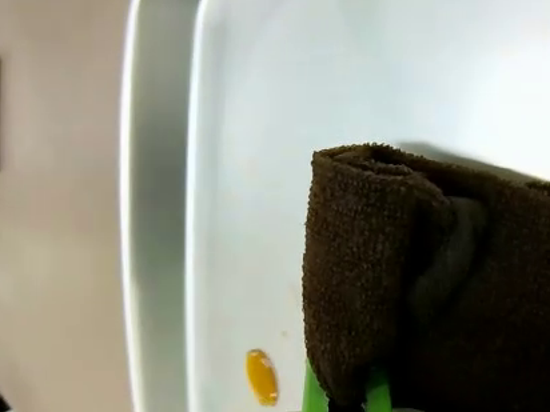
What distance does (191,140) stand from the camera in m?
0.206

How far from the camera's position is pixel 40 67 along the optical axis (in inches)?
12.70

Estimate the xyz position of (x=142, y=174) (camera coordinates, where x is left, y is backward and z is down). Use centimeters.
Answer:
(5.7, -20.3, -1.4)

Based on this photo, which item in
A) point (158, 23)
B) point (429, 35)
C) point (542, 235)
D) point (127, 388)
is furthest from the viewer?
point (127, 388)

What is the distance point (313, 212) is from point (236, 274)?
8.0cm

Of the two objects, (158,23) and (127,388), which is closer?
(158,23)

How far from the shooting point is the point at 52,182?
321 millimetres

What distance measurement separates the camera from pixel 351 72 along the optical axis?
153 millimetres

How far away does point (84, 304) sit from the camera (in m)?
0.311

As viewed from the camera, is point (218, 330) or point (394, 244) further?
point (218, 330)

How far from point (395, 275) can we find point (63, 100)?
26.5 centimetres

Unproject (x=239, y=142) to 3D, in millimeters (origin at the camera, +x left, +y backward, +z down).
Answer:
(14, -189, -25)

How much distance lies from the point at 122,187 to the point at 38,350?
0.294 meters

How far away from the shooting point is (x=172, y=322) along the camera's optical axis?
0.222 meters

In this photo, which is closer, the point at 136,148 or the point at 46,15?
the point at 136,148

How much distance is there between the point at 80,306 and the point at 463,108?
0.283 m

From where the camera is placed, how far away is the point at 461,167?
121mm

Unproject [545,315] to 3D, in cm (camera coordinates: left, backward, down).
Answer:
(-6.5, -10.3, 2.6)

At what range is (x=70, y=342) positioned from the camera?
1.126 ft

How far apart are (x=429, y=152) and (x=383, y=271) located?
46mm

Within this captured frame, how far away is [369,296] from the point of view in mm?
114

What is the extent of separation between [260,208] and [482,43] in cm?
10.1

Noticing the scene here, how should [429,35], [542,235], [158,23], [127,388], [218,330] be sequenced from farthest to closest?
[127,388] → [218,330] → [158,23] → [429,35] → [542,235]
